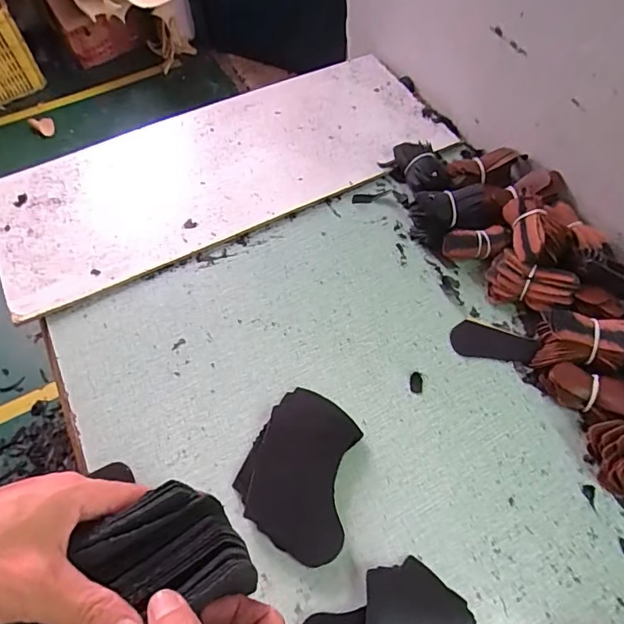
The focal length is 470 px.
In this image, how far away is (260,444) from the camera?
404mm

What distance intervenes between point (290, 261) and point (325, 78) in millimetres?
300

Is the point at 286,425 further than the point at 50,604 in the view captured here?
Yes

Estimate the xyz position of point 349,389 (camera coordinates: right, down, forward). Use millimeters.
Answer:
(35, 72, 439)

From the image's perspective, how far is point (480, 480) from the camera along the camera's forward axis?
0.398 meters

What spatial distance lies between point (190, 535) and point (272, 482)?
4.99 inches

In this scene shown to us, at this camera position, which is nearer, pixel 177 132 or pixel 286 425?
pixel 286 425

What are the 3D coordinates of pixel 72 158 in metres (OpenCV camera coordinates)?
(-0.294, -0.189, 0.584)

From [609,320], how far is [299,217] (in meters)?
0.327

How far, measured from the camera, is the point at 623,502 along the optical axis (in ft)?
1.267

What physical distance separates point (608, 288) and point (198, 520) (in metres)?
0.414

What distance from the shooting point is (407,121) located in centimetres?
60.9

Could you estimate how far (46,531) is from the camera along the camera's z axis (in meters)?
0.237

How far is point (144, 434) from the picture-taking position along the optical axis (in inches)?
16.49

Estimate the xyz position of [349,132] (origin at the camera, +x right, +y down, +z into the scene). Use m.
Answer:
(0.048, -0.227, 0.598)

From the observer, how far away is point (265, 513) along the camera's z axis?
1.231 feet

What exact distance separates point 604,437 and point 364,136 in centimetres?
41.9

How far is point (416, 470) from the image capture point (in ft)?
1.322

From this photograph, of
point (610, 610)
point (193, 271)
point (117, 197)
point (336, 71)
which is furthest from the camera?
point (336, 71)

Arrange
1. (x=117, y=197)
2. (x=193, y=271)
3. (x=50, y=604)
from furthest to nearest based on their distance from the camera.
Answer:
(x=117, y=197)
(x=193, y=271)
(x=50, y=604)

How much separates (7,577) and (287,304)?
0.320 metres

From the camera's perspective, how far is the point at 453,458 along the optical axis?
408 mm

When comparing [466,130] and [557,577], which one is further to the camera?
[466,130]
